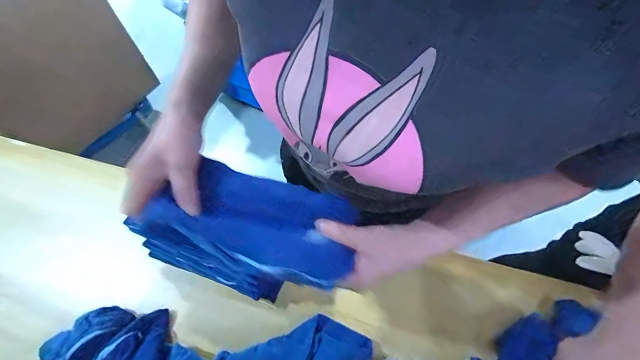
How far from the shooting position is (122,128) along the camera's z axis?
1.442 meters

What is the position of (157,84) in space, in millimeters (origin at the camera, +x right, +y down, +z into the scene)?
(-942, -555, 1613)

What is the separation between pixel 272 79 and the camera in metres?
0.213

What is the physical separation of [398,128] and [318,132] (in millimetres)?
63

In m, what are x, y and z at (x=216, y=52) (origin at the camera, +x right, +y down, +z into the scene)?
(-0.133, -0.165, 0.360)

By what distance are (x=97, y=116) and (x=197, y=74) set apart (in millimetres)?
1525

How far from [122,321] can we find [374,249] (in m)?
0.480

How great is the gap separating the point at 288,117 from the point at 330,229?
0.155 metres

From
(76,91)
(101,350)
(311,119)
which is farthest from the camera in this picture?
(76,91)

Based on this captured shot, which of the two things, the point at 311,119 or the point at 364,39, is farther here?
the point at 311,119

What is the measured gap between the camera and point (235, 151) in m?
1.525

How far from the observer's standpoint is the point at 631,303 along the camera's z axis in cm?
37.0

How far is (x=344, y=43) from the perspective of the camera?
0.597 feet

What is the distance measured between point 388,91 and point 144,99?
68.32 inches

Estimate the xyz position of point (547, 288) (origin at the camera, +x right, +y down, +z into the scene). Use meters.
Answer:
(0.457, 0.218, 0.561)

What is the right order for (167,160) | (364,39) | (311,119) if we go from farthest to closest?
(167,160), (311,119), (364,39)

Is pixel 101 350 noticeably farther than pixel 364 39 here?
Yes

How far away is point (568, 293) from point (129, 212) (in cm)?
73.1

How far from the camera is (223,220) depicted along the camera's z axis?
317mm

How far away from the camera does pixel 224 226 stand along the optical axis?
1.026ft

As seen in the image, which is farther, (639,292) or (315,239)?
(639,292)

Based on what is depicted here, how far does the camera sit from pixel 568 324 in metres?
0.484

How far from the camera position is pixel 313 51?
191 mm
